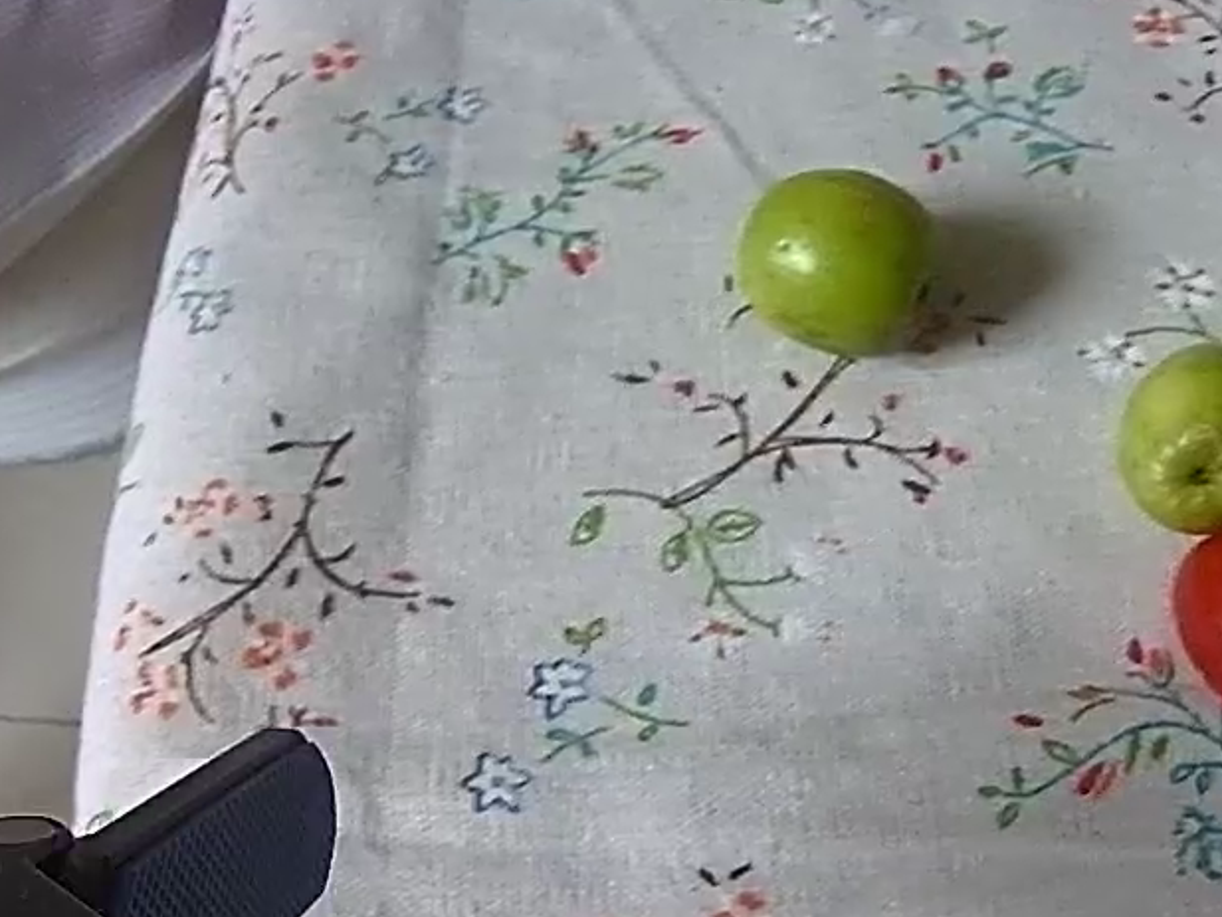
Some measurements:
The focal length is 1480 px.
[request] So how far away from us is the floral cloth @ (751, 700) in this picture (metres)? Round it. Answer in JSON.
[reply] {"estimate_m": 0.21}
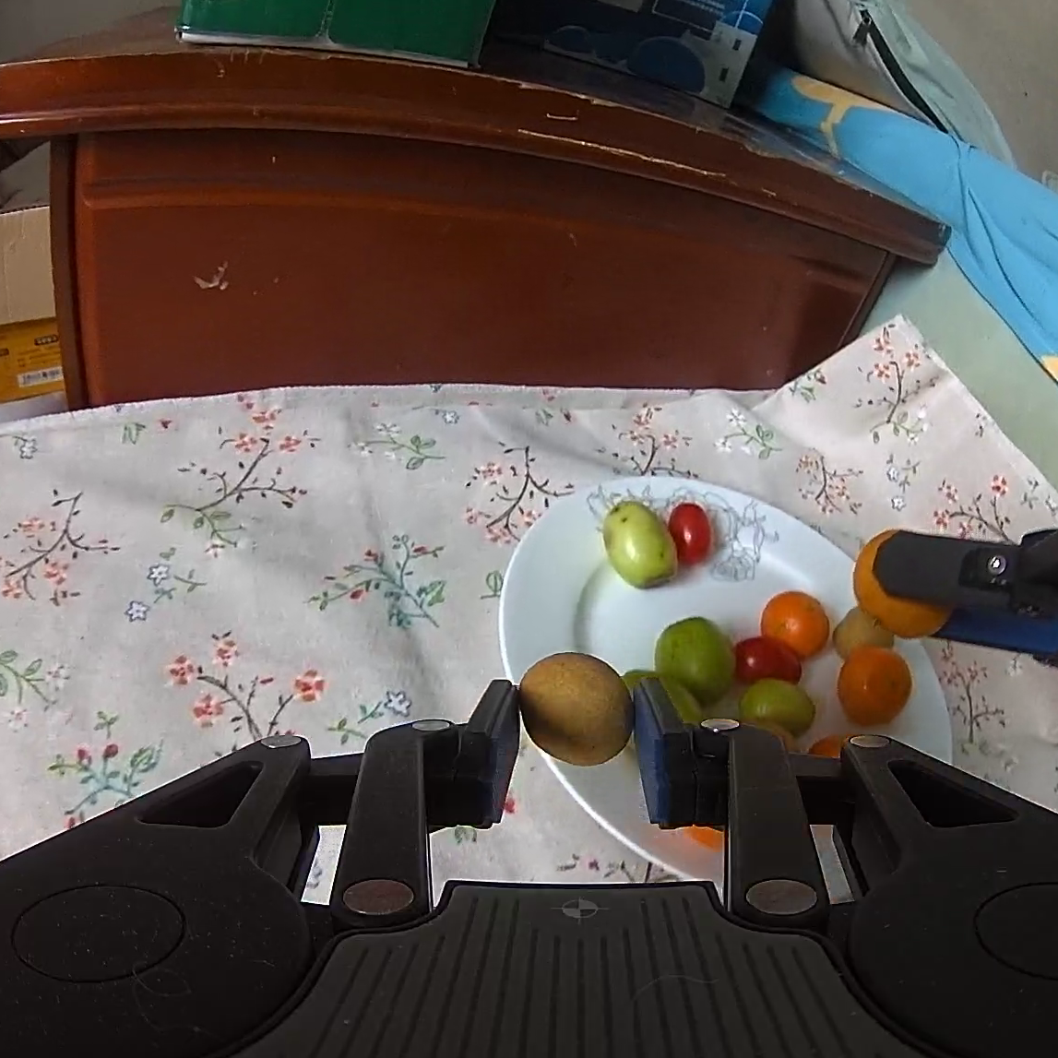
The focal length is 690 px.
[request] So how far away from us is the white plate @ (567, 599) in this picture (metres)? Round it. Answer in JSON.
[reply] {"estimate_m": 0.26}
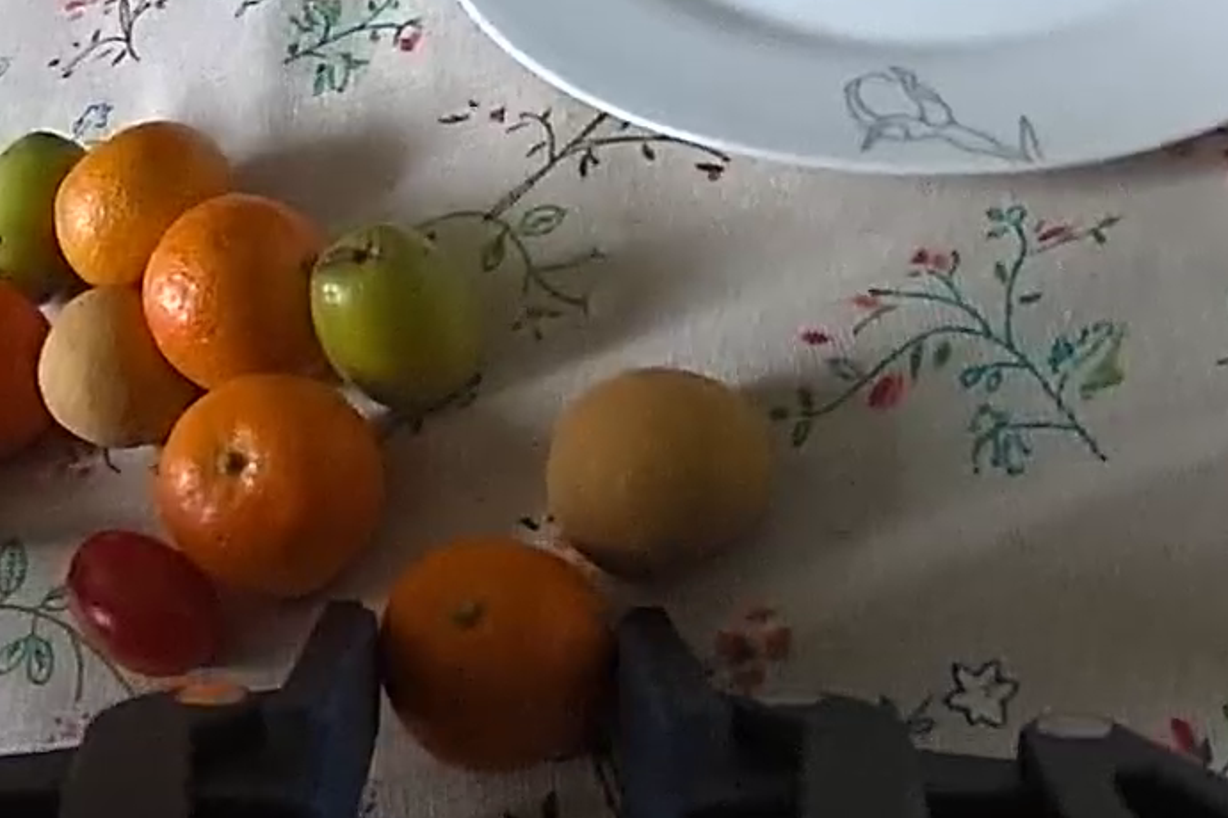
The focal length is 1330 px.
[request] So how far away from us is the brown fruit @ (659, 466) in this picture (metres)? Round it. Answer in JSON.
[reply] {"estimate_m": 0.16}
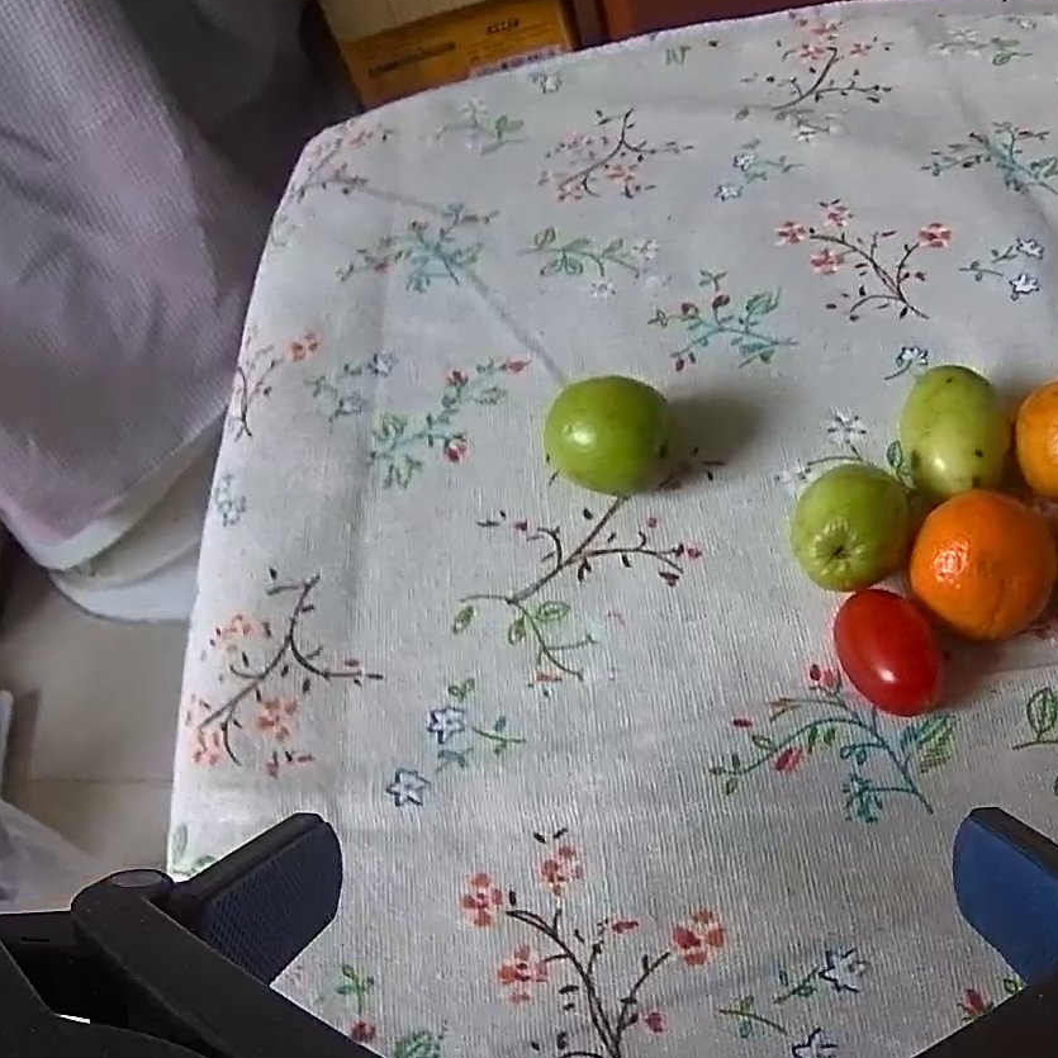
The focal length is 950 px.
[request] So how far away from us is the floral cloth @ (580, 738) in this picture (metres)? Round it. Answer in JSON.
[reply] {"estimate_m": 0.20}
